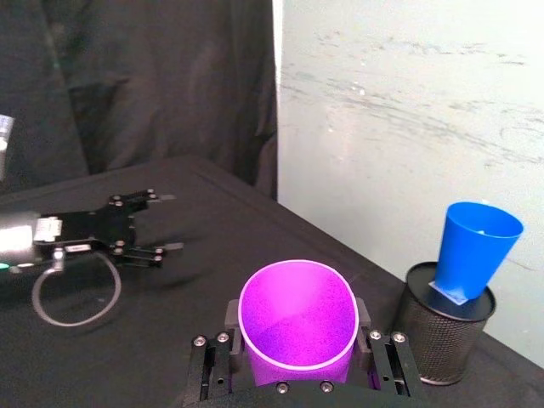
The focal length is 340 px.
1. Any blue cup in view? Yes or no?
Yes
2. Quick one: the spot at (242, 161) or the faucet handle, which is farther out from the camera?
Not in this picture
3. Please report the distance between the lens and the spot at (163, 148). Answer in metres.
About 0.85 m
